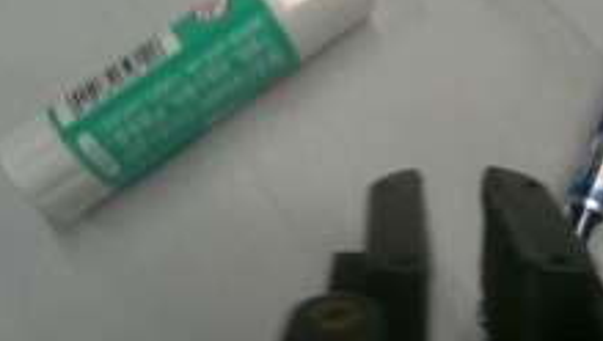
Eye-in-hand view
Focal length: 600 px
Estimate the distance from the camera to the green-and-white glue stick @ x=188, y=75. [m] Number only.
0.148
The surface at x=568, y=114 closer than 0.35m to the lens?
Yes.
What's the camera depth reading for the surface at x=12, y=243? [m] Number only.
0.171
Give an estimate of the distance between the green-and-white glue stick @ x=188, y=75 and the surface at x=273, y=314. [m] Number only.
0.061
